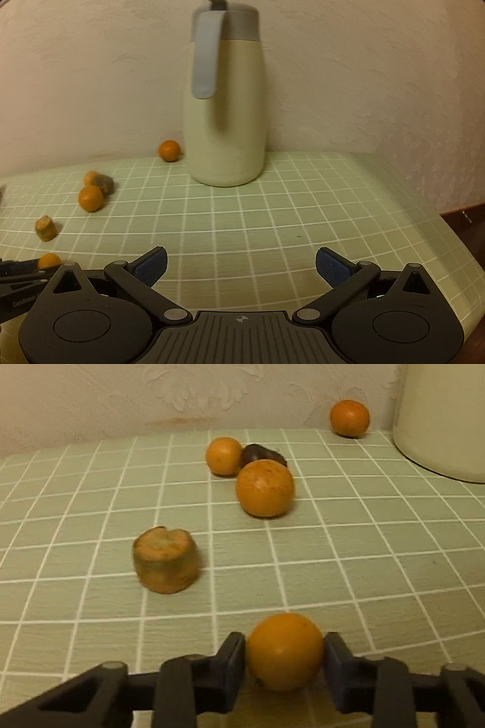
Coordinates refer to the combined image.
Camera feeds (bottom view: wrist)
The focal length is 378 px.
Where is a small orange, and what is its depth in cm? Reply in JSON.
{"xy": [285, 652], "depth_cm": 13.5}
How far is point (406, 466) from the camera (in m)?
0.341
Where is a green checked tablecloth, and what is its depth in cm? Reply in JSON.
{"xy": [446, 564], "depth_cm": 23.2}
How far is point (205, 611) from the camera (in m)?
0.189
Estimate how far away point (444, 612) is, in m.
0.199
